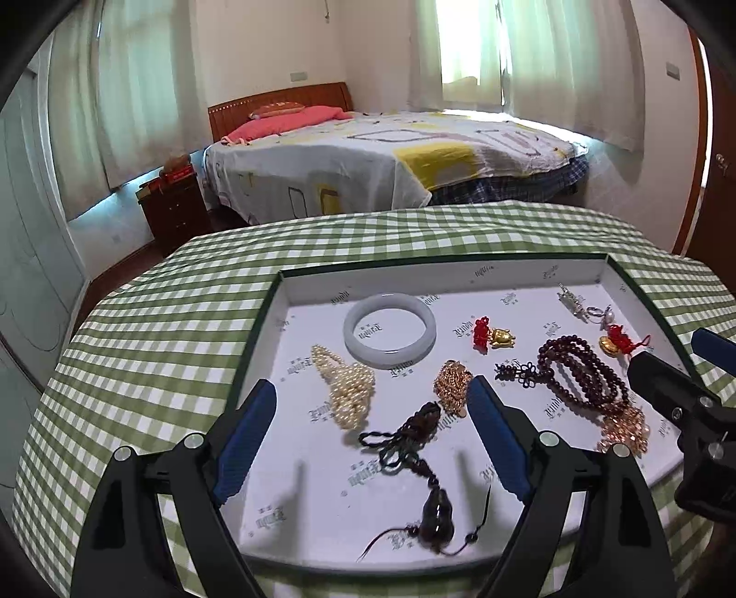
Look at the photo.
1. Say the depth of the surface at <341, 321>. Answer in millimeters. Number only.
230
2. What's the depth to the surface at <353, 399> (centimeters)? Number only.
15.3
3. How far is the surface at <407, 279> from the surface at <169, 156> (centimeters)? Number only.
230.4
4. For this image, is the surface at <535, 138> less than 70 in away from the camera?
yes
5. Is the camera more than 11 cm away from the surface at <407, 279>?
yes
